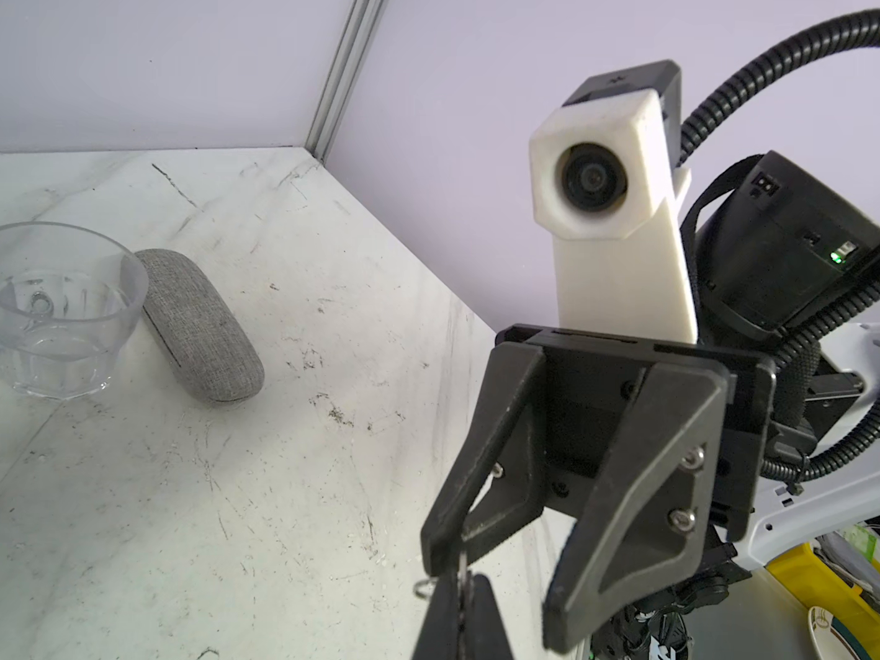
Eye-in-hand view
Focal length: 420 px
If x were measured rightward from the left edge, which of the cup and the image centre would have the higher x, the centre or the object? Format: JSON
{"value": "the centre"}

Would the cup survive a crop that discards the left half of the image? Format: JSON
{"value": "no"}

